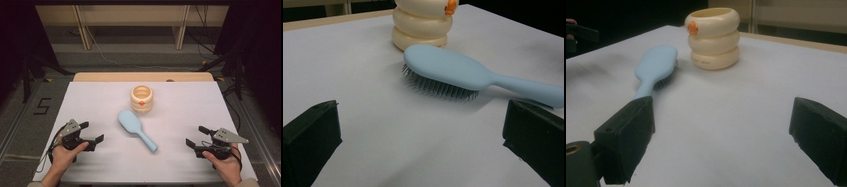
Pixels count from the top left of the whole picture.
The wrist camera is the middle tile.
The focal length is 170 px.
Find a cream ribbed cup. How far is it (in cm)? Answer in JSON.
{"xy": [422, 23], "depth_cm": 25.5}
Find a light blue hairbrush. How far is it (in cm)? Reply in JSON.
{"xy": [461, 72], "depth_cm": 21.2}
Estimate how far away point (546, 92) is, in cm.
22.1
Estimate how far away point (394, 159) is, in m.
0.157
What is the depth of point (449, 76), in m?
0.206
